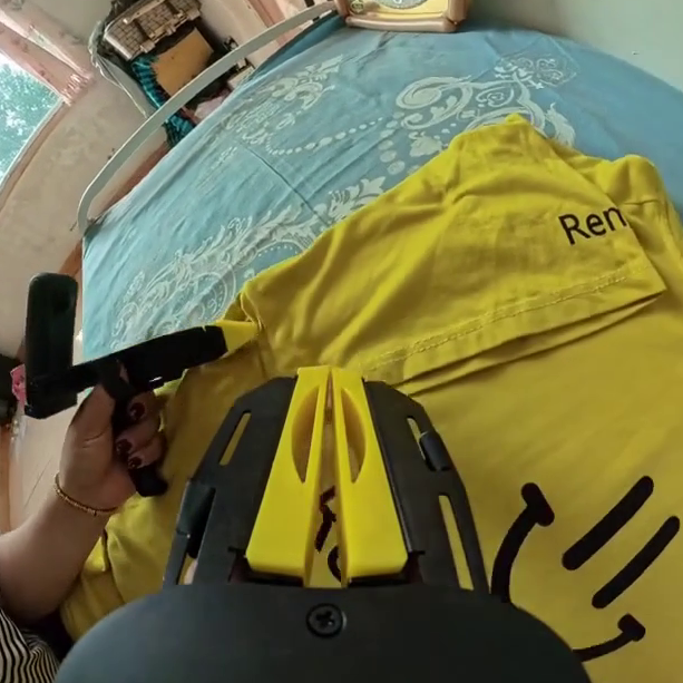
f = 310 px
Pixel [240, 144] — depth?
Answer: 559 mm
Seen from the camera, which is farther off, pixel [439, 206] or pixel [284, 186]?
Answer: Pixel [284, 186]
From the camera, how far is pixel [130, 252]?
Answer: 574 mm
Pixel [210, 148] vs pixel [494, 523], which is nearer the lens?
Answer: Pixel [494, 523]
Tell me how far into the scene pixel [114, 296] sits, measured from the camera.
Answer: 531 mm
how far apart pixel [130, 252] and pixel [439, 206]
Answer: 624 mm
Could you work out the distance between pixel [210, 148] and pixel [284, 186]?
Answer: 365 mm
